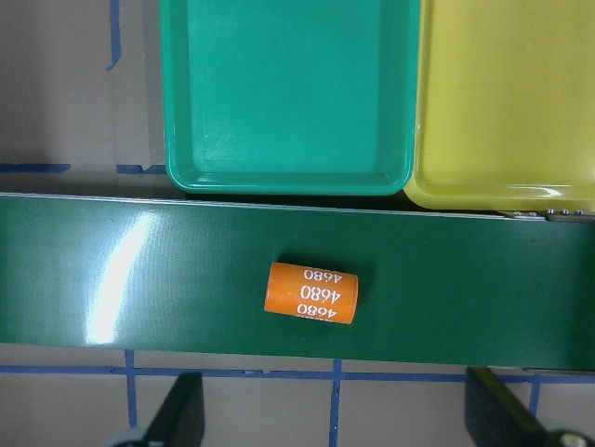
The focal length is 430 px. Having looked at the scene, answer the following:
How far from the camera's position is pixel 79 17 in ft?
1.449

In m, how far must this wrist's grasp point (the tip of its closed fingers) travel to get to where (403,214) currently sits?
0.270

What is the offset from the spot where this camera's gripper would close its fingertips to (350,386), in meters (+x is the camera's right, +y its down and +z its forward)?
(0.048, 0.136, 0.354)

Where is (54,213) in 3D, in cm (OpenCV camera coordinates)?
(-23.1, -0.9, 40.7)

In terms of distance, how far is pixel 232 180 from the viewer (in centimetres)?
45.5

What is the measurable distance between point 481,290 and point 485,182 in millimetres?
124

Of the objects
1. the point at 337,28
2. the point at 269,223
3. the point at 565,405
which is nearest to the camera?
the point at 269,223

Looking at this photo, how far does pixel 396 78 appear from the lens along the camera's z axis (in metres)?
0.437

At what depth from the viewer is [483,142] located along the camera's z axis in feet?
1.514

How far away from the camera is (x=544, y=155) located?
0.464 meters

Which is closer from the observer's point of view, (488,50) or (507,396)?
(507,396)

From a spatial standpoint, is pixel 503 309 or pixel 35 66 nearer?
pixel 503 309

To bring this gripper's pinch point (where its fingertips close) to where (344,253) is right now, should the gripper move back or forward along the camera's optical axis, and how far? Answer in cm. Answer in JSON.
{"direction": "forward", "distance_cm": 25.4}

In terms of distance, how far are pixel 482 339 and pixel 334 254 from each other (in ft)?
0.555

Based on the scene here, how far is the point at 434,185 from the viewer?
1.526ft

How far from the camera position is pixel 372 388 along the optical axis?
1.686 feet

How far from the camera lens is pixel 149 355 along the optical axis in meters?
0.507

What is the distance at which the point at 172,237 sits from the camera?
1.351ft

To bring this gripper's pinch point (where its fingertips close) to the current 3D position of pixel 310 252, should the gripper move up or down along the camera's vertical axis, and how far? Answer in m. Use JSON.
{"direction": "up", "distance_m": 0.030}

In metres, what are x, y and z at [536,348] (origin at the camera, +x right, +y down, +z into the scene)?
(0.233, 0.123, 0.424)

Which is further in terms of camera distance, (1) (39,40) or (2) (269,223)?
(1) (39,40)

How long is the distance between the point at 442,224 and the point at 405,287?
2.71 inches

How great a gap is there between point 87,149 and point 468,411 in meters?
0.453

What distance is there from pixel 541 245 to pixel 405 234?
0.423 feet

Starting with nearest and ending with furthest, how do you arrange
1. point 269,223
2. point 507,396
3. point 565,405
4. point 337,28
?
point 507,396
point 269,223
point 337,28
point 565,405

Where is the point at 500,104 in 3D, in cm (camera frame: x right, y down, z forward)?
(21.2, -12.5, 45.4)

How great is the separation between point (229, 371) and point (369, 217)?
0.838ft
